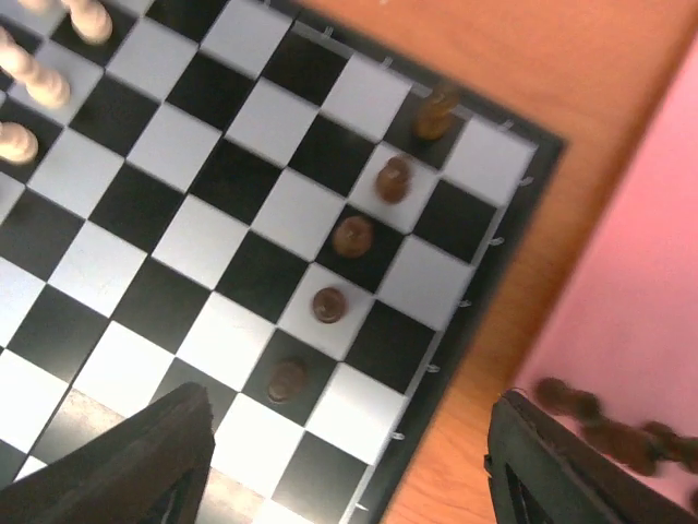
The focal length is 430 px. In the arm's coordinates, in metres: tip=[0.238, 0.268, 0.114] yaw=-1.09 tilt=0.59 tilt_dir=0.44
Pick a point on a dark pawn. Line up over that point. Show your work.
Dark pawn: pixel (328, 300)
Where the gripper would land: (350, 369)
Error right in the image ≈ -0.008 m
Error up in the image ≈ 0.028 m
Image right, in the arm's axes = (cos(yaw), sin(yaw)) = (cos(-1.09), sin(-1.09)) = (0.462, -0.887)
Image up, in the arm's axes = (-sin(yaw), cos(yaw)) = (0.887, 0.462)
Move = error right × image right + error up × image up = -0.008 × (0.462, -0.887) + 0.028 × (0.887, 0.462) = (0.021, 0.020) m
Goal = tip + move = (0.238, 0.268) + (0.021, 0.020) = (0.259, 0.288) m
Distance to move = √(0.021² + 0.020²) = 0.029 m
Lined up to begin with (within 0.02 m)? 0.029 ≥ 0.02, so no
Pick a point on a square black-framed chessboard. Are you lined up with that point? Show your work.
Square black-framed chessboard: pixel (185, 193)
Where the gripper would land: (350, 369)
Error right in the image ≈ -0.073 m
Error up in the image ≈ 0.076 m
Image right, in the arm's axes = (cos(yaw), sin(yaw)) = (cos(-1.09), sin(-1.09)) = (0.462, -0.887)
Image up, in the arm's axes = (-sin(yaw), cos(yaw)) = (0.887, 0.462)
Move = error right × image right + error up × image up = -0.073 × (0.462, -0.887) + 0.076 × (0.887, 0.462) = (0.034, 0.100) m
Goal = tip + move = (0.238, 0.268) + (0.034, 0.100) = (0.272, 0.368) m
Distance to move = √(0.034² + 0.100²) = 0.106 m
Lined up (within 0.02 m)? 0.106 ≥ 0.02, so no
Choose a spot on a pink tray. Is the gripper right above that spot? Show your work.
Pink tray: pixel (618, 337)
Where the gripper would land: (350, 369)
Error right in the image ≈ 0.129 m
Error up in the image ≈ 0.013 m
Image right, in the arm's axes = (cos(yaw), sin(yaw)) = (cos(-1.09), sin(-1.09)) = (0.462, -0.887)
Image up, in the arm's axes = (-sin(yaw), cos(yaw)) = (0.887, 0.462)
Move = error right × image right + error up × image up = 0.129 × (0.462, -0.887) + 0.013 × (0.887, 0.462) = (0.071, -0.108) m
Goal = tip + move = (0.238, 0.268) + (0.071, -0.108) = (0.309, 0.160) m
Distance to move = √(0.071² + (-0.108)²) = 0.129 m
Lined up (within 0.02 m)? 0.129 ≥ 0.02, so no
